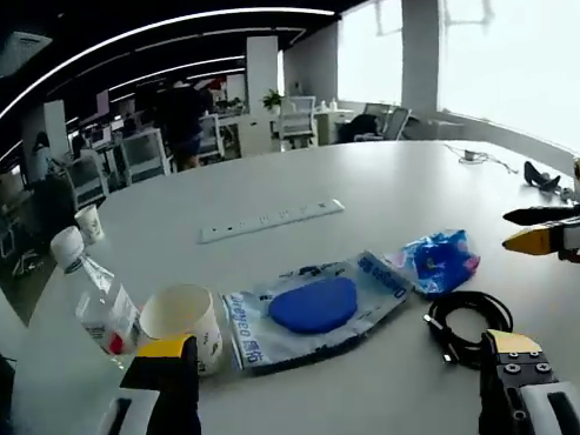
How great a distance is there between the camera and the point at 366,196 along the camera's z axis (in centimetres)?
55.9

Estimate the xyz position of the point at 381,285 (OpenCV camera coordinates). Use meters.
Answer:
(0.111, 0.083, 0.283)

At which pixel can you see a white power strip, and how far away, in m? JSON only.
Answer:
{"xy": [271, 221], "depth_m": 0.491}

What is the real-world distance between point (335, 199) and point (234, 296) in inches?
14.00

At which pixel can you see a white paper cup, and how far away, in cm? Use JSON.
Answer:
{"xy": [180, 322], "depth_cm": 22.1}

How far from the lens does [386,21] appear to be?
2.48 m

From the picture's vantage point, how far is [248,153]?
10.132 feet

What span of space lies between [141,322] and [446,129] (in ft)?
8.06

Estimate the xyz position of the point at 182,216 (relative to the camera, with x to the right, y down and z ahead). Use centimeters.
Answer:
(-25.6, -0.4, 55.6)

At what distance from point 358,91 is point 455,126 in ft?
6.73

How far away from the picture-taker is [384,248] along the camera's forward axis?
0.38 meters

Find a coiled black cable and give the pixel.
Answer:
(466, 326)

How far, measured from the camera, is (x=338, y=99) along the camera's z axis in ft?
13.18

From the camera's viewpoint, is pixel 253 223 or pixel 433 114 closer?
pixel 253 223

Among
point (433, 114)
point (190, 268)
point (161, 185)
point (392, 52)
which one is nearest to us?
point (190, 268)

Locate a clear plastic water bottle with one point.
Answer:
(94, 301)

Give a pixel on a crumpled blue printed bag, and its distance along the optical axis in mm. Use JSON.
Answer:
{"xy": [438, 260], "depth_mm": 306}

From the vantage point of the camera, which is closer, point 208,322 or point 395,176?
point 208,322

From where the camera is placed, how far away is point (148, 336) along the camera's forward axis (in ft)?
0.55

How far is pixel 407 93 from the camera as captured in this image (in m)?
2.56

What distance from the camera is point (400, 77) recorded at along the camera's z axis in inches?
102.65

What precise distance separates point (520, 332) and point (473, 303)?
8.1 centimetres
